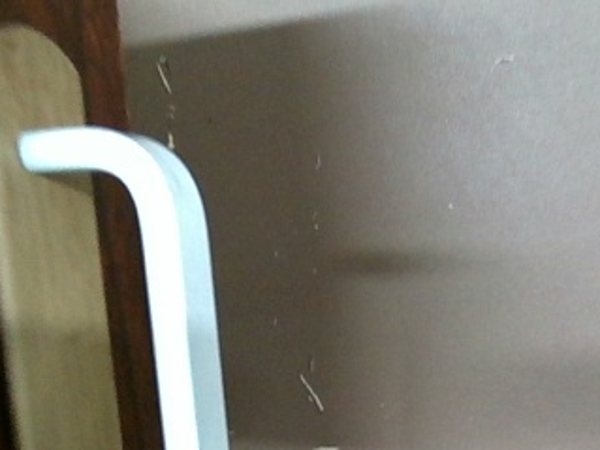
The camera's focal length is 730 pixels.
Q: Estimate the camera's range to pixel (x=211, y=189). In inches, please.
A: 12.3 inches
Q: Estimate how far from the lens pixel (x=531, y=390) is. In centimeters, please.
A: 26.0 centimeters
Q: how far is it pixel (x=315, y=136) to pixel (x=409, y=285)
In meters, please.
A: 0.068 meters
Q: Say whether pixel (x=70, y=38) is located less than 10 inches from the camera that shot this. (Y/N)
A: Y
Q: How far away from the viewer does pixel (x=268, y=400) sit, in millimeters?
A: 306 millimeters
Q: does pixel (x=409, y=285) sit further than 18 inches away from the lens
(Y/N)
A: N
